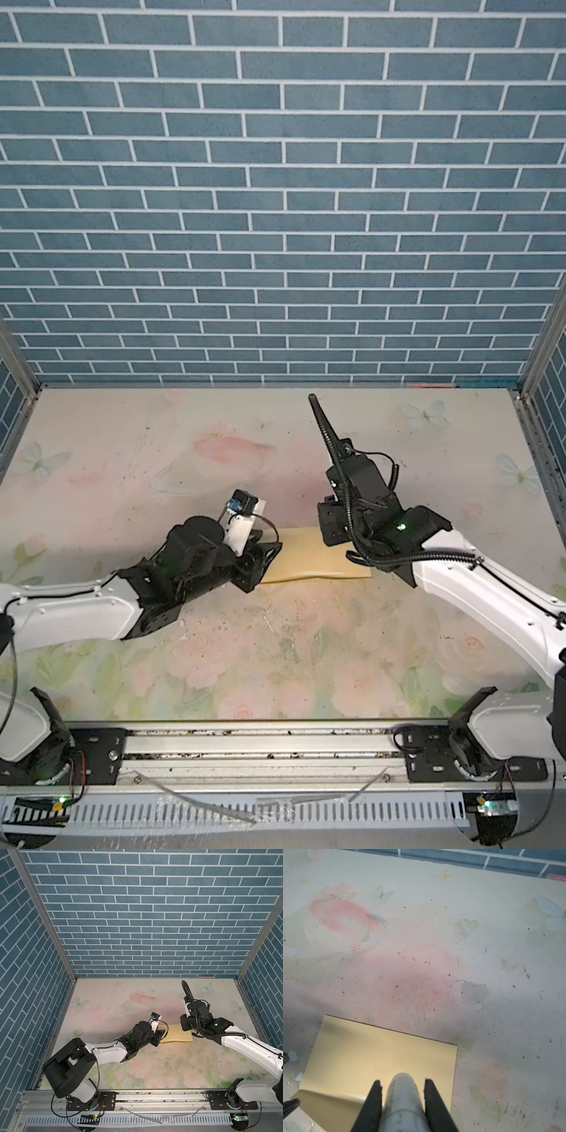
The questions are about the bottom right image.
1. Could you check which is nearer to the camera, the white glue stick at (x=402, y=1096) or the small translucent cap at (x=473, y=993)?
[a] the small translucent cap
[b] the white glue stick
b
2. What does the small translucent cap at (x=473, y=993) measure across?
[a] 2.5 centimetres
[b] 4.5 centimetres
b
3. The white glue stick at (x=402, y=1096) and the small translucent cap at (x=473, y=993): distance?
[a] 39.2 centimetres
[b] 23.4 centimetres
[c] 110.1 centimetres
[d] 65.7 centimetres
b
